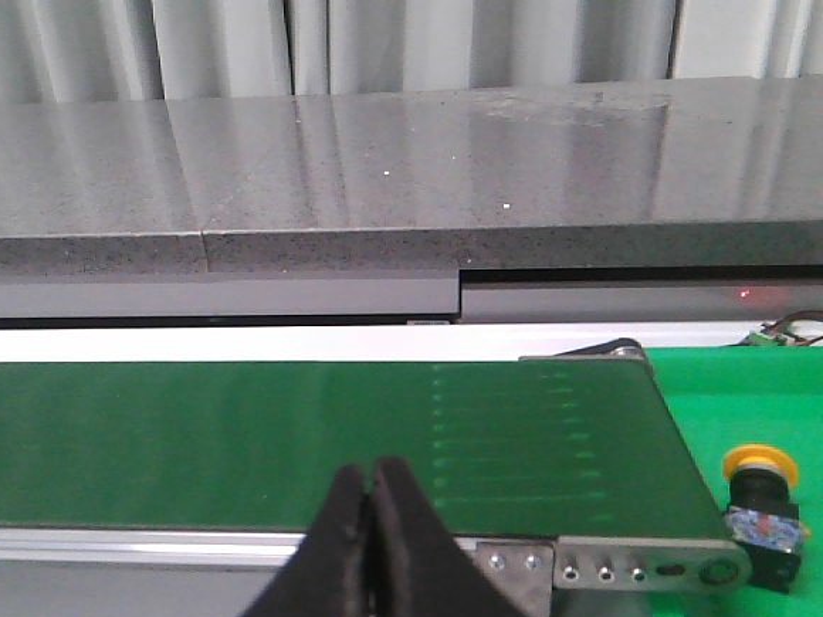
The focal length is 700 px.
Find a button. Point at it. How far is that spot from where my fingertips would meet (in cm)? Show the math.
Where the fingertips would meet: at (382, 515), depth ≈ 11.7 cm
Button: at (758, 508), depth ≈ 36.7 cm
Ahead = object depth − fingertip depth = 36.7 − 11.7 = 25.0 cm
Right of the fingertips ≈ 20.2 cm
Down from the fingertips ≈ 6.4 cm
Straight-line distance = √(ahead² + right² + down²) = √(25.0² + 20.2² + 6.4²) = 32.8 cm
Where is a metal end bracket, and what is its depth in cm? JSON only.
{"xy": [639, 565], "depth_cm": 30.3}
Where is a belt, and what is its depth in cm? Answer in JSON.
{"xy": [268, 440], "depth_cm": 38.0}
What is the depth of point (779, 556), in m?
0.345
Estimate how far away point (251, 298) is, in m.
0.637
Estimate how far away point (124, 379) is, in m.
0.440
